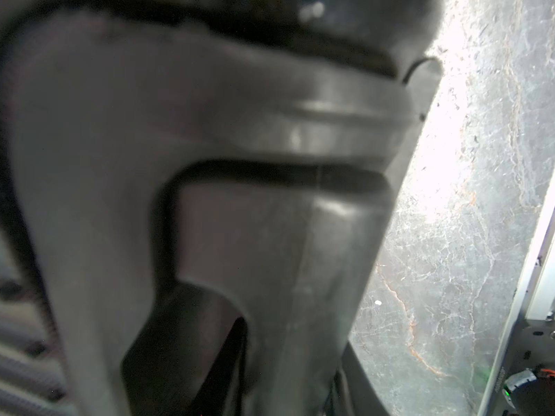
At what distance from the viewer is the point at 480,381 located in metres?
0.33

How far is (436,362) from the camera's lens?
0.33m

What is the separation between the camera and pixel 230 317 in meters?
0.09

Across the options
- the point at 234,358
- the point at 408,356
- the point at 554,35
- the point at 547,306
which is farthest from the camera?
the point at 408,356

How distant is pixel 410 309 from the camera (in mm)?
302

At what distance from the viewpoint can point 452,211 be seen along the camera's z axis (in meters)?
0.25

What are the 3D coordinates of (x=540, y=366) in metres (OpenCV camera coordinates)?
(0.326, 0.185, 0.285)

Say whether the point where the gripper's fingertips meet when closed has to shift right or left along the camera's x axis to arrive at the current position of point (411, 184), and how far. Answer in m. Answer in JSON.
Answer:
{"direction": "right", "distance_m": 0.141}

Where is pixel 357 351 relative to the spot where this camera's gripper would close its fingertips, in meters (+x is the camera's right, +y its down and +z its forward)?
(0.116, 0.148, 0.247)

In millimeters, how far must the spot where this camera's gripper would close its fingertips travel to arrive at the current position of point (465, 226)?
259

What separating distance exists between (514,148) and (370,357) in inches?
11.91

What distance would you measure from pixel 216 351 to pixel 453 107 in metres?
0.27

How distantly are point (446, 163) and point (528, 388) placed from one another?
11.25 inches

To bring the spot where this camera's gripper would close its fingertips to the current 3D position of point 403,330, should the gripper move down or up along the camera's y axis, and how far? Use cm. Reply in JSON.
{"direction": "down", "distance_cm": 10.7}

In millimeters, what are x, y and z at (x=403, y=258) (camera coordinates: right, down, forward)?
(151, 56, 277)

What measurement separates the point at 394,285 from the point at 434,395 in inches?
7.98

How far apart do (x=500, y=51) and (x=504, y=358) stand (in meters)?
0.35

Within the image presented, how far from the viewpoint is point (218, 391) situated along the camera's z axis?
6.3cm

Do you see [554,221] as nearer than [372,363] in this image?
Yes

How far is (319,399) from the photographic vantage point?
69 mm

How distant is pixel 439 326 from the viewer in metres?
0.30

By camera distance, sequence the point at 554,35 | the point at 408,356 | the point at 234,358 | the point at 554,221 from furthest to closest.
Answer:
the point at 408,356
the point at 554,221
the point at 554,35
the point at 234,358

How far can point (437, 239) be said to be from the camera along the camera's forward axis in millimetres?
262

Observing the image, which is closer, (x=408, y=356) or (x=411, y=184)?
(x=411, y=184)

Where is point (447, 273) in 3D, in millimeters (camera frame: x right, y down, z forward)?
(204, 73, 276)

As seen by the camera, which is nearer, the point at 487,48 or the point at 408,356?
the point at 487,48

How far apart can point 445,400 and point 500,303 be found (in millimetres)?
182
